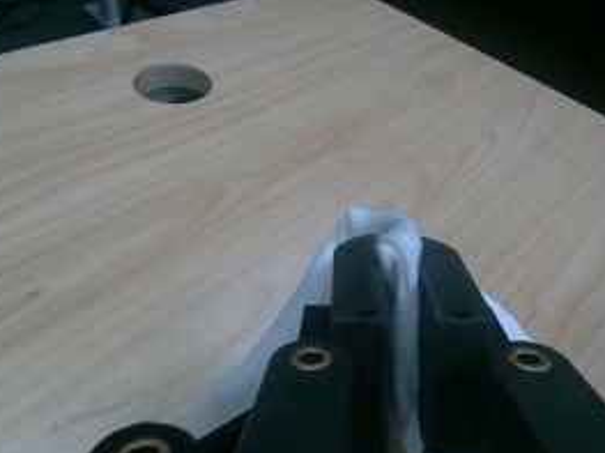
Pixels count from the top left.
From the viewpoint of this photo, the point at (47, 132) is 288 mm away.
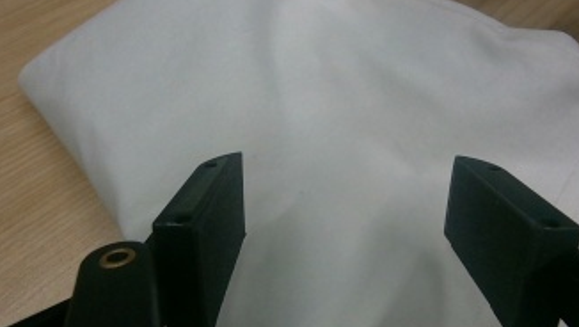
From the viewpoint of this photo, the point at (499, 169) is 83 mm away.
